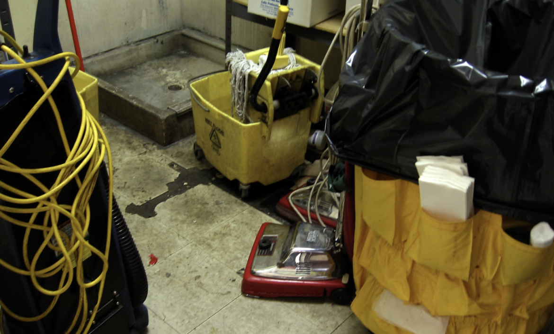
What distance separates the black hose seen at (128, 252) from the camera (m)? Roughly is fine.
It's roughly 2.1m from the lens.

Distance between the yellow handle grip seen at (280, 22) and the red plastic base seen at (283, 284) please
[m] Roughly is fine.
Straight line: 0.9m.

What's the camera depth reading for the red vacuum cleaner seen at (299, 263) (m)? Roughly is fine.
Roughly 2.4m.

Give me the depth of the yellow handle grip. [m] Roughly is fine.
Maybe 2.4m.

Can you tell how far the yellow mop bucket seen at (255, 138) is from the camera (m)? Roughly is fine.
2.7m or so.

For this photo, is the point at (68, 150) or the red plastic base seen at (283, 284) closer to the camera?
The point at (68, 150) is closest.

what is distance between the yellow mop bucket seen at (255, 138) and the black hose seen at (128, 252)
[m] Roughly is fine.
Roughly 0.8m in a straight line.

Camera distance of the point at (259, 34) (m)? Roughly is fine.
About 3.7m.

